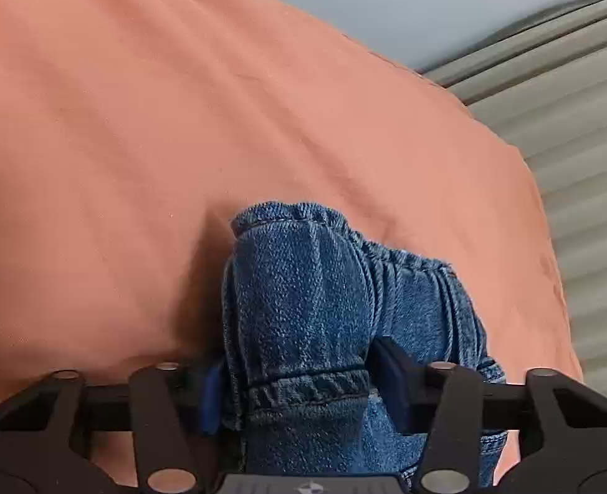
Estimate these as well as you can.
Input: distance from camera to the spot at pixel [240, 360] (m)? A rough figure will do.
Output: 0.13
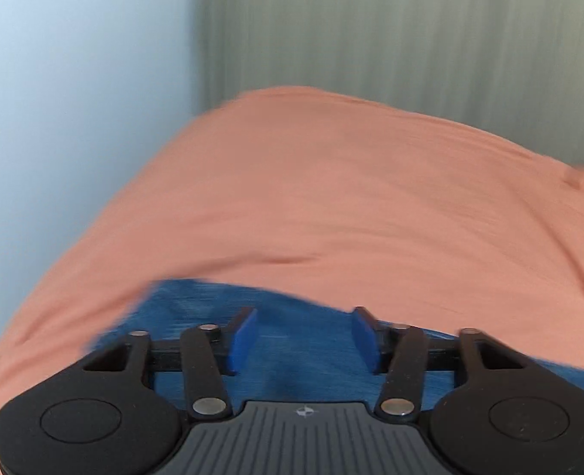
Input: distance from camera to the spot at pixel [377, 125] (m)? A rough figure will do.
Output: 0.78
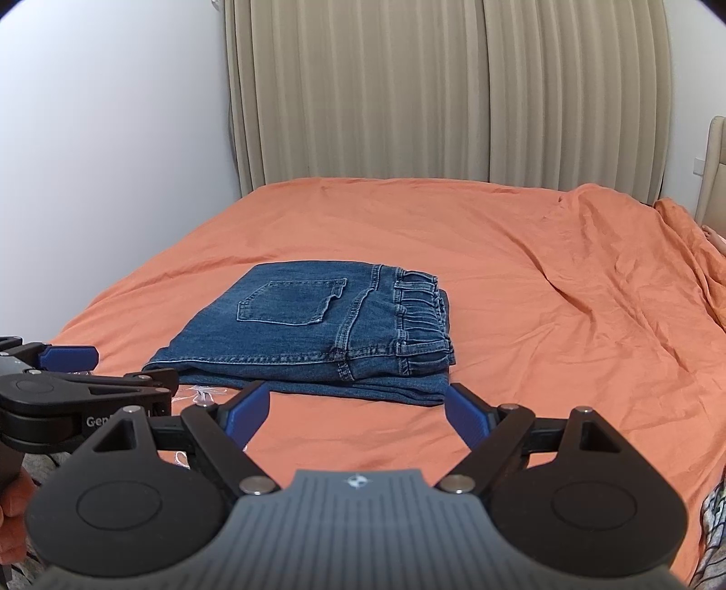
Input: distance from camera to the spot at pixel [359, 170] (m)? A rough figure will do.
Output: 1.57
